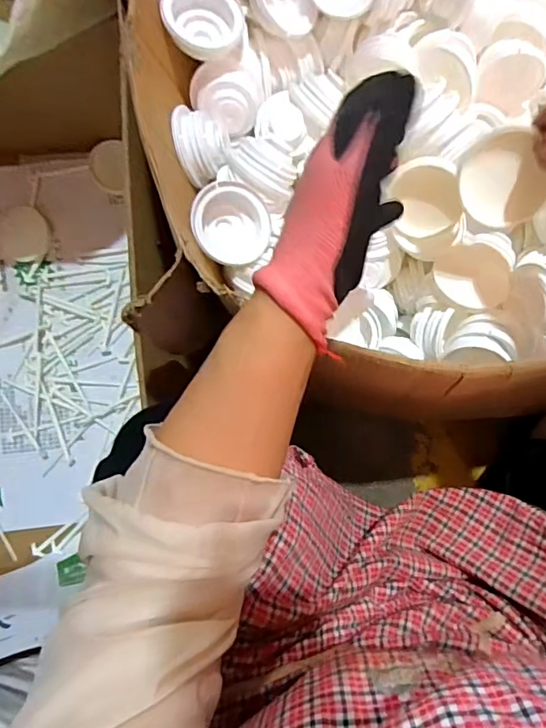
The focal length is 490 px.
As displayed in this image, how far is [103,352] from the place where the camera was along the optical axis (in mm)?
818

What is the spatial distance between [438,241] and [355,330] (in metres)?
0.132

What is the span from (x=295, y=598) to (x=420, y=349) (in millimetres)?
294

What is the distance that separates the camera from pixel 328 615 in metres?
0.392

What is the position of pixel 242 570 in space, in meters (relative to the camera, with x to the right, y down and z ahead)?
(-0.016, 0.125, 0.291)

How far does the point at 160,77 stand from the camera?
494 mm

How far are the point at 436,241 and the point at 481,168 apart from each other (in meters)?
0.113

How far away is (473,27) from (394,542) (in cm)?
52.1

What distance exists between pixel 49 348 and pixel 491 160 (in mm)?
690

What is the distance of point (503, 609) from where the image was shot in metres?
0.403

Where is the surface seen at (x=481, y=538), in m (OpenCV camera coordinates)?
(0.207, 0.173, 0.451)

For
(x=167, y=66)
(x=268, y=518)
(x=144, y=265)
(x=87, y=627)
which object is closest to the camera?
(x=87, y=627)

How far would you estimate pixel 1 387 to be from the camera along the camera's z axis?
831mm

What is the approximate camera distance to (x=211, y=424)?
283 millimetres

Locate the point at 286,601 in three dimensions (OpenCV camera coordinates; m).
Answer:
(0.012, 0.188, 0.374)

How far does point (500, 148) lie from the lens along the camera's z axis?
0.407 m

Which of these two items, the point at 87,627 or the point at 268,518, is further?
the point at 268,518

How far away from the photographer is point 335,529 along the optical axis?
453mm

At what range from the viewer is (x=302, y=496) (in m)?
0.415

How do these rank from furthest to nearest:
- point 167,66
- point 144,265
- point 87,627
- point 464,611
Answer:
point 144,265, point 167,66, point 464,611, point 87,627

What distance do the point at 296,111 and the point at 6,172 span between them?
550 millimetres

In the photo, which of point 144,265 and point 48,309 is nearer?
point 144,265
